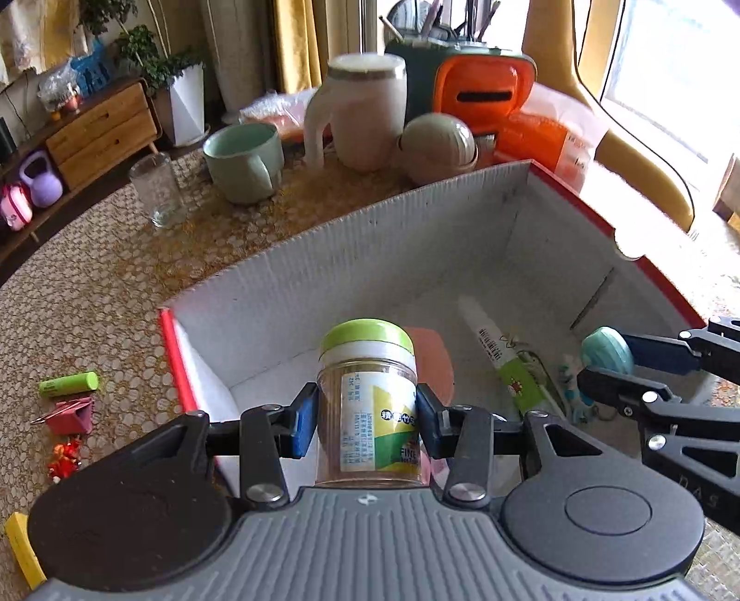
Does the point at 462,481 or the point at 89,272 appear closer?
the point at 462,481

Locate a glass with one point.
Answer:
(157, 190)

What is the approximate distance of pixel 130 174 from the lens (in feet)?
0.981

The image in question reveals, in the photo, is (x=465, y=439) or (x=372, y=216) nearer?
(x=465, y=439)

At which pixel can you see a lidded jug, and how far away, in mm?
(361, 111), 328 mm

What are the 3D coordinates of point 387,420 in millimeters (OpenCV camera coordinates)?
(7, 40, 119)

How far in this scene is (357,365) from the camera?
13.2 cm

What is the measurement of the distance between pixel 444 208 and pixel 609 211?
31.5 cm

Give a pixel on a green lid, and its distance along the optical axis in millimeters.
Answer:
[367,332], 142 millimeters

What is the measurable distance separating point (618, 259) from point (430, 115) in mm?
249

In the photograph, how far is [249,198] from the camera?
35.4 centimetres

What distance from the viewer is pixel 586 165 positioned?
33.5 centimetres

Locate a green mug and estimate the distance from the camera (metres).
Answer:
(245, 160), 0.307 metres

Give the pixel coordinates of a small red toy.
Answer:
(63,460)

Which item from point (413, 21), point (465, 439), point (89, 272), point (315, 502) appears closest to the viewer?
point (315, 502)

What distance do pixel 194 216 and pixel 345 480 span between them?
36.6 cm

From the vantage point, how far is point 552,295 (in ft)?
0.884

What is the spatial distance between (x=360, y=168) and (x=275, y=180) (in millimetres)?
105

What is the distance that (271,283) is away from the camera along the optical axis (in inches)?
7.46

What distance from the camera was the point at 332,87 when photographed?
12.09 inches

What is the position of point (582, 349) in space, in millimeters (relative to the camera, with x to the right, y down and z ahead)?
(116, 23, 160)

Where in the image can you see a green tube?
[70,384]

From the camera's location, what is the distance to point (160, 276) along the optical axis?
313 millimetres
